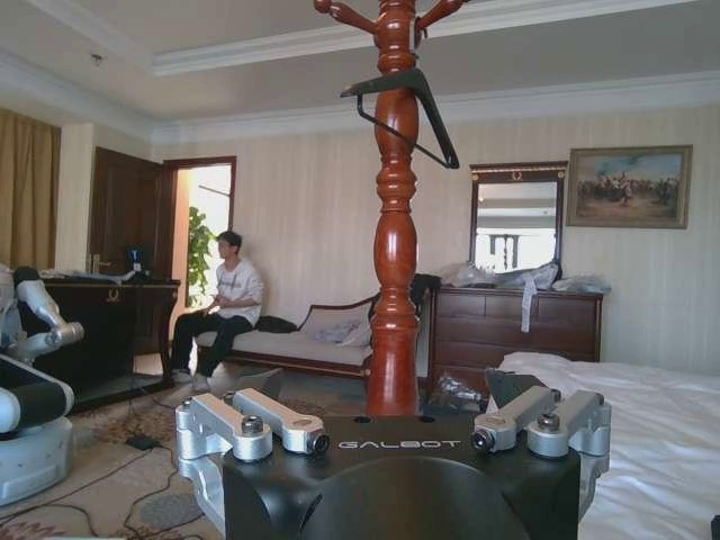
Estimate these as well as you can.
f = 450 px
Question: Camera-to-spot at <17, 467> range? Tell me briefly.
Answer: Close to 1.61 metres.

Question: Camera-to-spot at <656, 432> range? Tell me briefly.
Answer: Close to 0.85 metres.

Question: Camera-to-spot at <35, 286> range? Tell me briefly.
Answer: Close to 1.98 metres.

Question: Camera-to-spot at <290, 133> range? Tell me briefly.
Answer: Close to 4.32 metres.

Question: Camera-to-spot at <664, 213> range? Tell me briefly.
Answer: Close to 3.28 metres.

